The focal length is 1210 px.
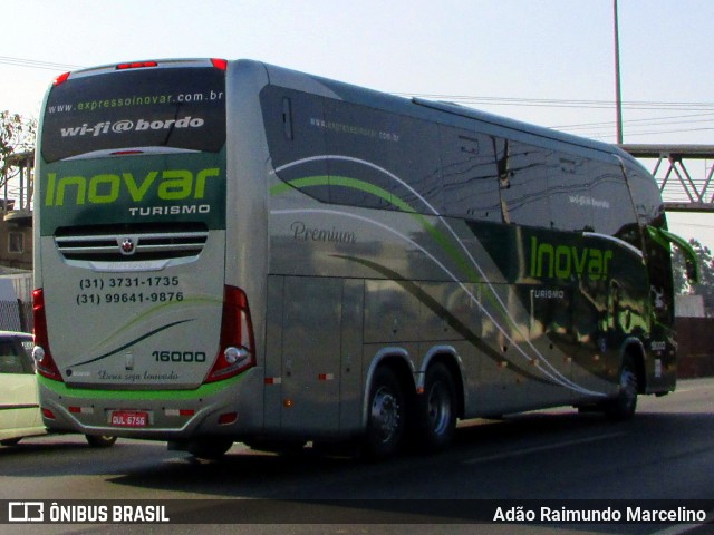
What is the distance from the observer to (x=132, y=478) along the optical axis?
12305 mm

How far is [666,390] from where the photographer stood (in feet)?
69.1

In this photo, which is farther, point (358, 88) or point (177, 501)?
point (358, 88)

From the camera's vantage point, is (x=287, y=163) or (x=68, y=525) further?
(x=287, y=163)

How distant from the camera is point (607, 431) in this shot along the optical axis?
17906 millimetres

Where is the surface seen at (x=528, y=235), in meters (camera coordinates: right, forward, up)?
(2.37, 16.75, 0.44)

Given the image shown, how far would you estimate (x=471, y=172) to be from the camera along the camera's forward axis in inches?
609

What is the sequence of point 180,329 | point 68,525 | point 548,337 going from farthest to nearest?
point 548,337
point 180,329
point 68,525

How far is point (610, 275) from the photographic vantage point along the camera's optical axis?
1928 centimetres

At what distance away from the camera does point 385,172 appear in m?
13.6

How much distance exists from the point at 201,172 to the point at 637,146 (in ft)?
142

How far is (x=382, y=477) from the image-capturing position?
12.5 m

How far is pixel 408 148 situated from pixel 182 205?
3530 mm

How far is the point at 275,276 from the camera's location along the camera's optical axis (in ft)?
38.5

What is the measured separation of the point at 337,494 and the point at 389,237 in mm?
3394

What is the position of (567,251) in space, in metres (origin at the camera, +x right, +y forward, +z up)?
(3.10, 17.89, 0.24)

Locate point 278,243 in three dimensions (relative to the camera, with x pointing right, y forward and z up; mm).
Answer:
(-763, 11766, 233)

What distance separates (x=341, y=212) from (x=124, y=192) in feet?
7.61

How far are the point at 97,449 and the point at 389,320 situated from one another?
14.3 feet

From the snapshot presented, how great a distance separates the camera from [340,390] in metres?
12.6

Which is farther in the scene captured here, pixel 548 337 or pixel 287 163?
pixel 548 337

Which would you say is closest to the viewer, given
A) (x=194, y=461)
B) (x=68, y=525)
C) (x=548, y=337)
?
(x=68, y=525)

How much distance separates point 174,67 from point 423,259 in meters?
3.97
